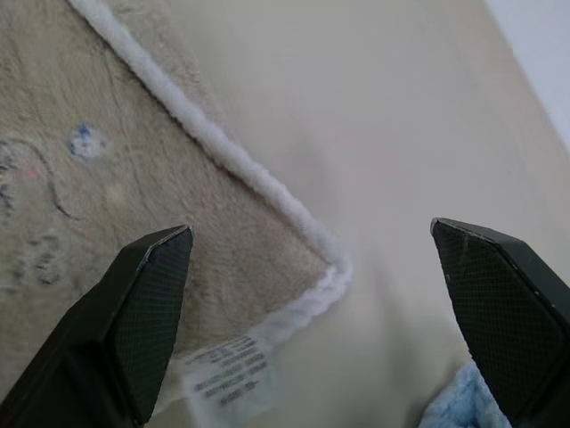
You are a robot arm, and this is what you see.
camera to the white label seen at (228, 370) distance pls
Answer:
110 millimeters.
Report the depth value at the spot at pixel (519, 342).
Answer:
66 millimeters.
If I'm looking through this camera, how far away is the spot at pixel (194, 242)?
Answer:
118 millimeters.
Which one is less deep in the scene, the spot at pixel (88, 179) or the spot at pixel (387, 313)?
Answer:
The spot at pixel (88, 179).
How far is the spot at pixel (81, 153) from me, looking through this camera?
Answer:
110 millimeters.
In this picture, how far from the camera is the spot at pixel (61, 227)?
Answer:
101 millimeters.
